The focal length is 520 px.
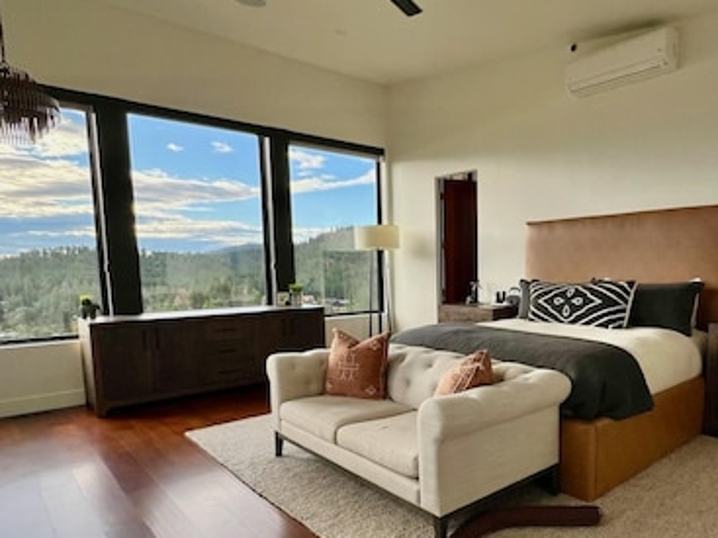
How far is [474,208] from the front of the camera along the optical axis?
6056 mm

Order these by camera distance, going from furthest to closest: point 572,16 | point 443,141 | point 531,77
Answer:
point 443,141 > point 531,77 > point 572,16

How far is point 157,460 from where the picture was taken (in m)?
3.38

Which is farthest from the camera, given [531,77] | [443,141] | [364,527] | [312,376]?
[443,141]

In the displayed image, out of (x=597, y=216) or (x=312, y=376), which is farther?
(x=597, y=216)

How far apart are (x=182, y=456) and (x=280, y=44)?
12.3ft

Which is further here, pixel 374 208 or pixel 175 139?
pixel 374 208

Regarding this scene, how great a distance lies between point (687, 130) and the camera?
377cm

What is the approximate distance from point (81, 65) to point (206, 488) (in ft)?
11.6

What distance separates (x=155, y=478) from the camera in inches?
122

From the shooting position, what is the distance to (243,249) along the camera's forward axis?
18.5ft

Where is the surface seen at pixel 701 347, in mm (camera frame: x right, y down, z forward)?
(2364, 531, 3207)

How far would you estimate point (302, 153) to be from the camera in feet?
19.6

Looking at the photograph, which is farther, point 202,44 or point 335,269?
point 335,269

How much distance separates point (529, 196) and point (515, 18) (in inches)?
59.4

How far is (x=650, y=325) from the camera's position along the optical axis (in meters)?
3.33

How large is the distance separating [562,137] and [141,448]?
4.15 m

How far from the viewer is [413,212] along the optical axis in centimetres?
619

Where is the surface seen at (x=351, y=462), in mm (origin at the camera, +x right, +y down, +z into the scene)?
(-22, 949, 2509)

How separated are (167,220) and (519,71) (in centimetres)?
354

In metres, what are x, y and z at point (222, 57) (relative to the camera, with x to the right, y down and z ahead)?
(-1.17, -1.89, 5.35)

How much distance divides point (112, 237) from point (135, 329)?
0.87 meters

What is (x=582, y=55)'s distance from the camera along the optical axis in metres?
4.37
